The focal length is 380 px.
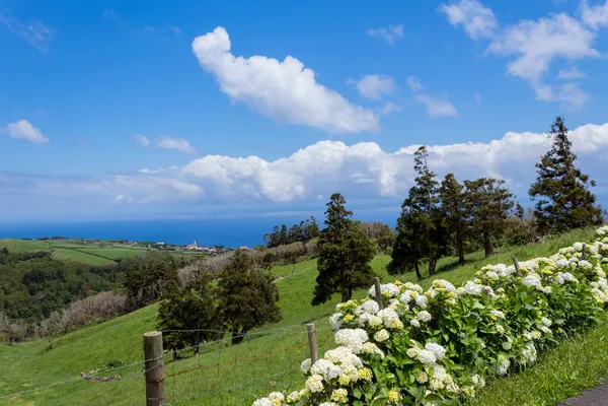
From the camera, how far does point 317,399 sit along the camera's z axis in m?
3.88

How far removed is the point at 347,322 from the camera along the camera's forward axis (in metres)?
4.95

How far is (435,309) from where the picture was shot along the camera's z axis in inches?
204

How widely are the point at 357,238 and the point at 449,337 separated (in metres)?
23.8

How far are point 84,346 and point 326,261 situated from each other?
31.0 metres

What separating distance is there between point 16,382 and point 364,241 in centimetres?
3216

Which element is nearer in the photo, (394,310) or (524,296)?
(394,310)

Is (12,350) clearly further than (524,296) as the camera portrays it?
Yes

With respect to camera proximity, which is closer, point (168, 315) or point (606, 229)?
point (606, 229)

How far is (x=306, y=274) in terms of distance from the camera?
1866 inches

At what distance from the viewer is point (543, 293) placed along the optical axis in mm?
6410

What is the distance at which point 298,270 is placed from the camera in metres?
52.7

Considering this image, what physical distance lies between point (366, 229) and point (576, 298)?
60.4m

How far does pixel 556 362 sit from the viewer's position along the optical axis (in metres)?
5.21

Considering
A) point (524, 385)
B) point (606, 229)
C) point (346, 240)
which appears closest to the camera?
point (524, 385)

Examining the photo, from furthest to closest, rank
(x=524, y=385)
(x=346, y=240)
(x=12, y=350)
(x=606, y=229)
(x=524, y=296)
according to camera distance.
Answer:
(x=12, y=350), (x=346, y=240), (x=606, y=229), (x=524, y=296), (x=524, y=385)

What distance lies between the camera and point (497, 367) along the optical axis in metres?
5.08

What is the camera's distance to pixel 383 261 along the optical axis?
4494 cm

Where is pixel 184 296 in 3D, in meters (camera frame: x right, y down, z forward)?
(-9.88, 7.78, 31.25)

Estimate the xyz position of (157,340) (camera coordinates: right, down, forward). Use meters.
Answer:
(-1.81, 1.69, 4.64)

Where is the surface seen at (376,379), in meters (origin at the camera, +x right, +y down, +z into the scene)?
(0.79, 1.91, 4.10)

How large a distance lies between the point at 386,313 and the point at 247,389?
6.40 meters

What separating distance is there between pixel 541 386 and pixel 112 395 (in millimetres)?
19380
